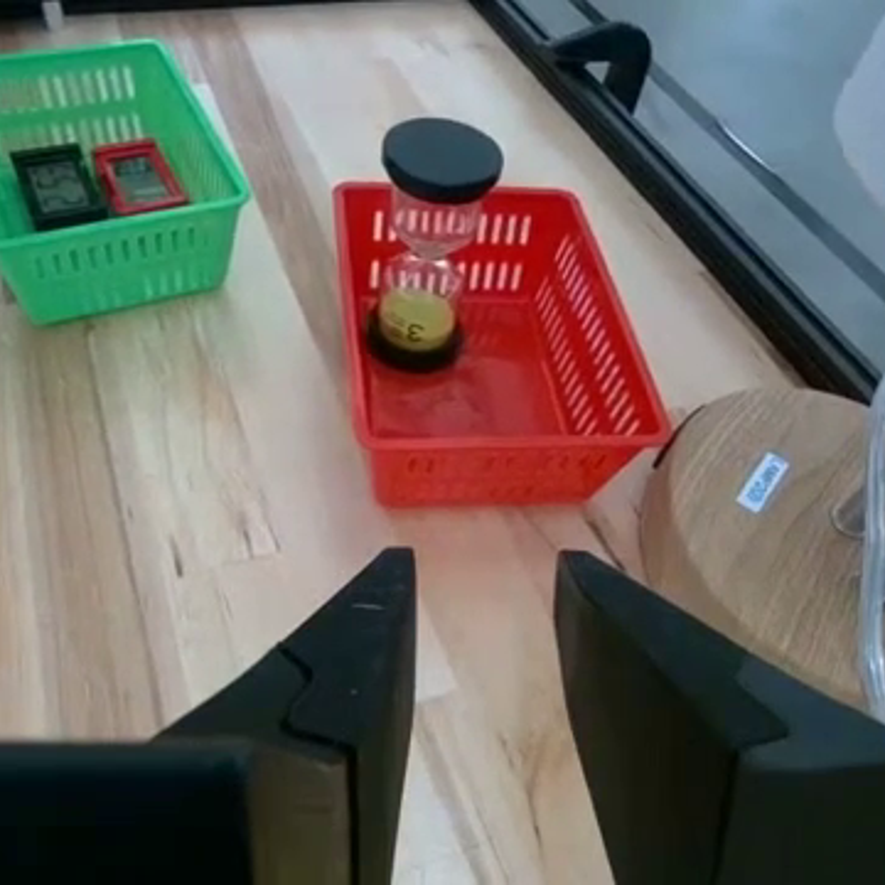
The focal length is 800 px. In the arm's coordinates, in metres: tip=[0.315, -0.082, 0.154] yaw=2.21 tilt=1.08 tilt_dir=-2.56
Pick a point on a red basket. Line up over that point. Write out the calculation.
Red basket: at (544, 365)
Where the gripper would land: (382, 879)
Offset right in the picture ≈ 0.070 m
Offset up in the picture ≈ 0.221 m
Picture right, in the arm's axes = (cos(yaw), sin(yaw)) = (cos(2.21), sin(2.21)) = (-0.597, 0.803)
Picture up, in the arm's axes = (-sin(yaw), cos(yaw)) = (-0.803, -0.597)
Move = offset right × picture right + offset up × picture up = 0.070 × (-0.597, 0.803) + 0.221 × (-0.803, -0.597) = (-0.219, -0.076) m
Target = tip + move = (0.315, -0.082) + (-0.219, -0.076) = (0.096, -0.158) m
Length of the move = √((-0.219)² + (-0.076)²) = 0.232 m
Lined up before moving (within 0.02 m)? 0.232 ≥ 0.02, so no
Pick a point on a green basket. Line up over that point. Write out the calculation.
Green basket: at (92, 97)
Where the gripper would land: (382, 879)
Offset right in the picture ≈ -0.168 m
Offset up in the picture ≈ 0.359 m
Picture right, in the arm's axes = (cos(yaw), sin(yaw)) = (cos(2.21), sin(2.21)) = (-0.597, 0.803)
Picture up, in the arm's axes = (-sin(yaw), cos(yaw)) = (-0.803, -0.597)
Move = offset right × picture right + offset up × picture up = -0.168 × (-0.597, 0.803) + 0.359 × (-0.803, -0.597) = (-0.188, -0.349) m
Target = tip + move = (0.315, -0.082) + (-0.188, -0.349) = (0.127, -0.431) m
Length of the move = √((-0.188)² + (-0.349)²) = 0.396 m
Lined up before moving (within 0.02 m)? 0.396 ≥ 0.02, so no
